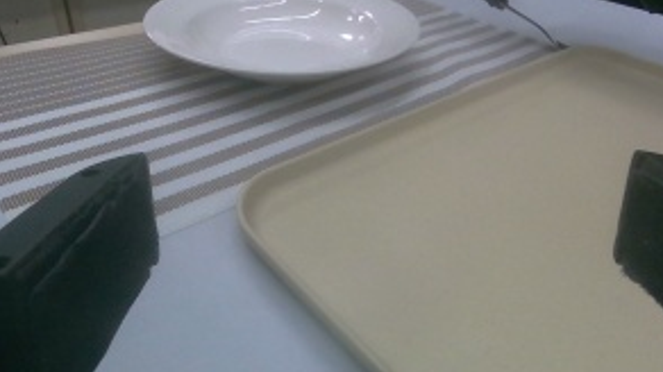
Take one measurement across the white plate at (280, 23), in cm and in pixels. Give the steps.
True span: about 20.5 cm
Edge pixels: (144, 29), (418, 29)
Span in pixels = 418 - 144 = 274 px
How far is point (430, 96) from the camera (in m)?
0.363
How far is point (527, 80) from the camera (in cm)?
38.8
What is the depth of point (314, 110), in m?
0.337
